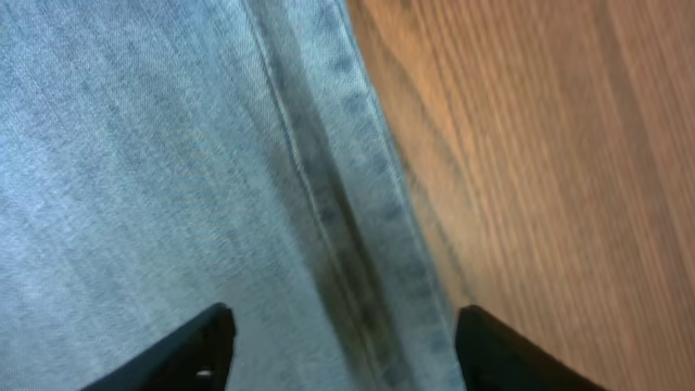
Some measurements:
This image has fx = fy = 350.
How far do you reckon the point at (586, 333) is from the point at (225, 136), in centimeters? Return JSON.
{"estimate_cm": 18.8}

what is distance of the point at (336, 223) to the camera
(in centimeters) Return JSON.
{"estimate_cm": 15.5}

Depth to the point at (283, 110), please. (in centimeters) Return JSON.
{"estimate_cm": 15.4}

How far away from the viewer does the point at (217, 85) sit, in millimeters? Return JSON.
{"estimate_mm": 152}

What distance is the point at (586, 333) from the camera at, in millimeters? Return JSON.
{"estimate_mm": 162}

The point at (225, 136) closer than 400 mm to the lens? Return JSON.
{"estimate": true}

